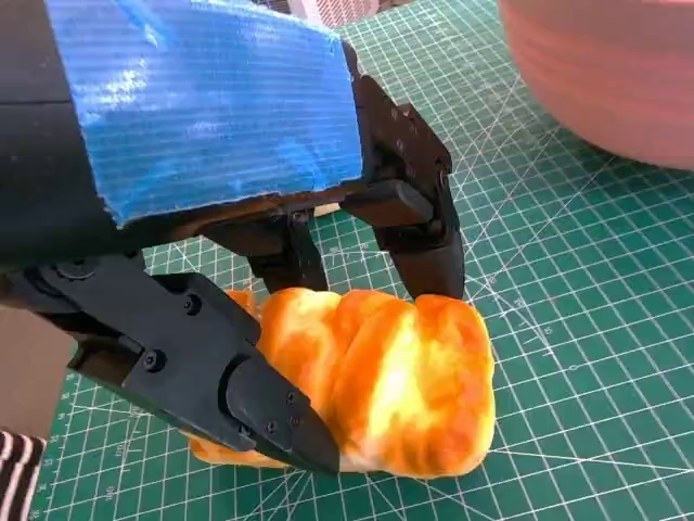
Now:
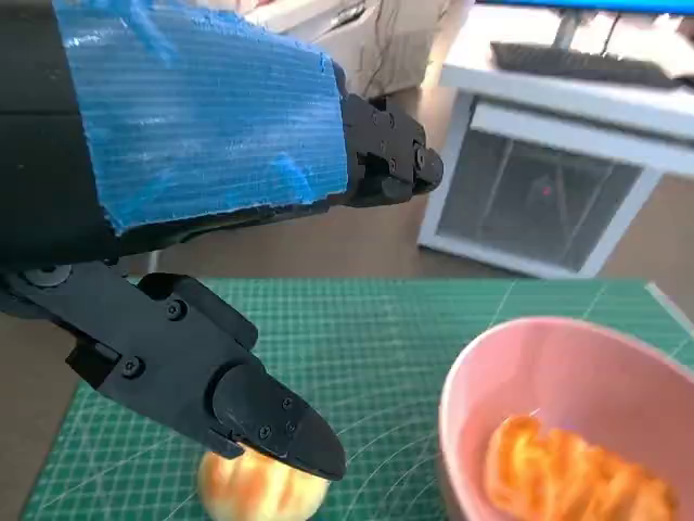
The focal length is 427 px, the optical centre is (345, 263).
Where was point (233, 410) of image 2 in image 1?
on the gripper
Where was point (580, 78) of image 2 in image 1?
out of view
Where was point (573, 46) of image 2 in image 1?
out of view
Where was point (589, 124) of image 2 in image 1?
out of view
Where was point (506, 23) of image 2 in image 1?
out of view
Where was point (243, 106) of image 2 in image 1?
moved
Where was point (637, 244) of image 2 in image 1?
out of view
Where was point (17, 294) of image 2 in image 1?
on the gripper
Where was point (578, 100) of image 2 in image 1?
out of view
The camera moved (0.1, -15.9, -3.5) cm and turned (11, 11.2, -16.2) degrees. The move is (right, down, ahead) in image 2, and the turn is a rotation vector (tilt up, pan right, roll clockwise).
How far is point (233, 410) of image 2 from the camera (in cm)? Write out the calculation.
In image 1: it moves with the camera, so can't triangulate
Estimated depth ≈ 8.8 cm
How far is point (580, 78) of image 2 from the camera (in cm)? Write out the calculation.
In image 1: out of view, so can't triangulate
Estimated depth ≈ 89.0 cm
